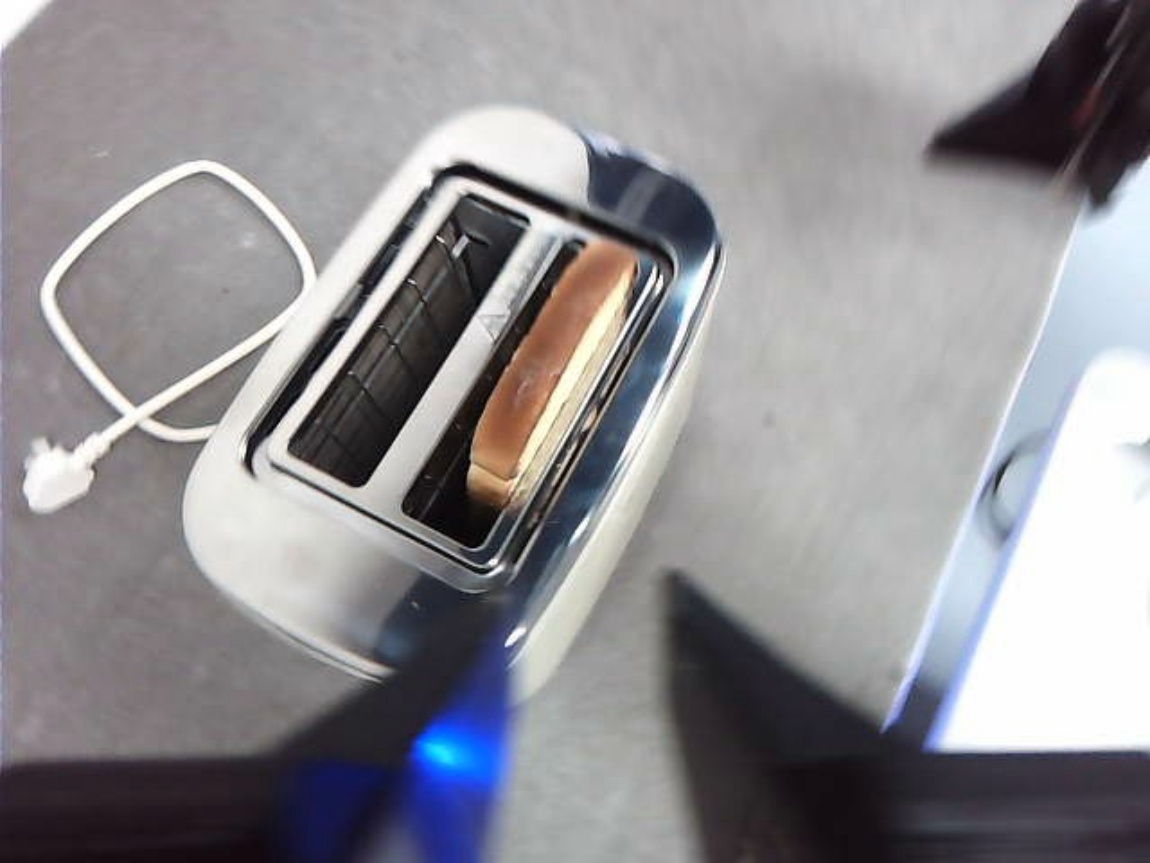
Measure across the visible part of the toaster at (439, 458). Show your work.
Physical span ≈ 25.7 cm
Endpoints: (319, 656), (628, 149)
Span in the image = sqrt((628 - 319)^2 + (656 - 149)^2) = 594 px
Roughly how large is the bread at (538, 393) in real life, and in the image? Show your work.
Physical span ≈ 11.9 cm
Endpoints: (480, 500), (620, 245)
Span in the image = sqrt((620 - 480)^2 + (500 - 245)^2) = 291 px
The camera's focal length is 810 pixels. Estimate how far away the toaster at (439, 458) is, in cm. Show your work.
Distance = focal length * physical span / span in the image = 810 * 25.7 / 594 = 35.0 cm
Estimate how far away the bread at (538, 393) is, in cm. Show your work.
Distance = focal length * physical span / span in the image = 810 * 11.9 / 291 = 33.1 cm
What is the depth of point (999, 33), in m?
0.633
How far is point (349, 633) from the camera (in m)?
0.306
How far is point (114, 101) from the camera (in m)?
0.636
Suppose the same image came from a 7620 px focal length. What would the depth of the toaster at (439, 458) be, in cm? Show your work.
Distance = focal length * physical span / span in the image = 7620 * 25.7 / 594 = 329.7 cm
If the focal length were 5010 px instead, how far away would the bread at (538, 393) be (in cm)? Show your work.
Distance = focal length * physical span / span in the image = 5010 * 11.9 / 291 = 204.9 cm
